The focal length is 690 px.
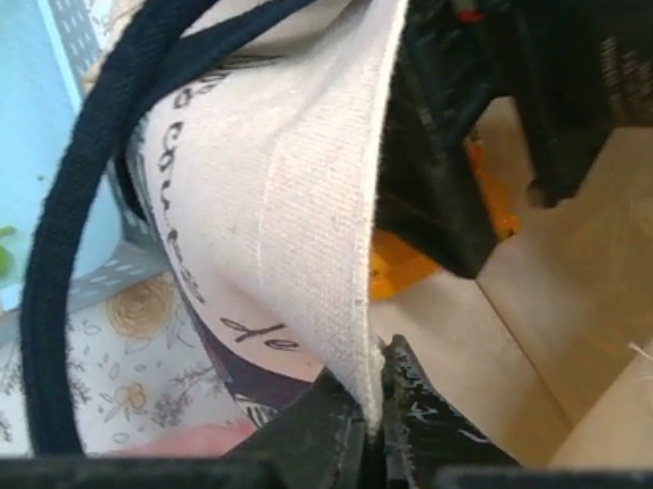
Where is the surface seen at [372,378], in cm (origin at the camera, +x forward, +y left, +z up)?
(9.9, -0.7, -2.0)

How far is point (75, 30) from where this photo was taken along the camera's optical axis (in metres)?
0.39

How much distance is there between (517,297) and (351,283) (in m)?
0.27

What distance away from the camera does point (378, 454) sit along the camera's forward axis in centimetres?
8.6

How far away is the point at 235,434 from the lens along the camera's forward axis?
366 millimetres

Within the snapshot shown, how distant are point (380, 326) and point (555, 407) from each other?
0.10m

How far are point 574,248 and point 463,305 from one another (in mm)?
66

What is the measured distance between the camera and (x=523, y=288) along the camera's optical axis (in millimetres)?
353

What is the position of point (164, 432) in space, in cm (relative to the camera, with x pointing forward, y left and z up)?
(37.5, 8.7, -10.2)

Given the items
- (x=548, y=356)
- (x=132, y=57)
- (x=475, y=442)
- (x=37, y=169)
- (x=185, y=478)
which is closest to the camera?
(x=185, y=478)

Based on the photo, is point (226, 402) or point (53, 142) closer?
point (226, 402)

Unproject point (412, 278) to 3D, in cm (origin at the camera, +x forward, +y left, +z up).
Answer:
(34.4, -4.4, -1.7)

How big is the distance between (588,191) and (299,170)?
0.890 ft

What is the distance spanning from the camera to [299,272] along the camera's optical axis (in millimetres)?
112

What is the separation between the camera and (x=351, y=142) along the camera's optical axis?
0.11m

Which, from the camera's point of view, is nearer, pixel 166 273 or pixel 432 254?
pixel 432 254

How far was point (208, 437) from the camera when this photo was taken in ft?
1.21

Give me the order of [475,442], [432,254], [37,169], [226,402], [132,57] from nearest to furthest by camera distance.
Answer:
1. [475,442]
2. [132,57]
3. [432,254]
4. [226,402]
5. [37,169]

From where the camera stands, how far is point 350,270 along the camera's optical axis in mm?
103

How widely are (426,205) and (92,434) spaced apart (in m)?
0.26

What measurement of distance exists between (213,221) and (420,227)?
4.47 inches

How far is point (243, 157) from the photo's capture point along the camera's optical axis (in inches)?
5.21

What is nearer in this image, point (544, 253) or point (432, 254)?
point (432, 254)
